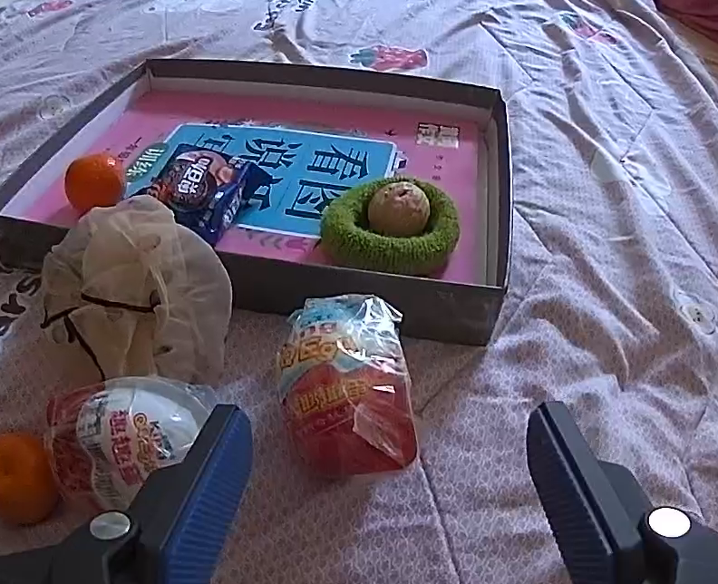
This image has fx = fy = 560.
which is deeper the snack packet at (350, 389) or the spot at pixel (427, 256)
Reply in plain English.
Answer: That would be the spot at pixel (427, 256).
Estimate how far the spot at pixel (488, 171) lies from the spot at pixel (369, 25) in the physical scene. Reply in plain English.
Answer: ~0.282 meters
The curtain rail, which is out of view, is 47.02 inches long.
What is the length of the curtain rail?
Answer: The curtain rail is 47.02 inches long.
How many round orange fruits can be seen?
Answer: There are two round orange fruits.
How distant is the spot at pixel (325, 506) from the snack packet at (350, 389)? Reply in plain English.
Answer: Straight line: 0.051 meters.
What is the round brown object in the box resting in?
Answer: A fuzzy green ring.
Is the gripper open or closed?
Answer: The gripper is open.
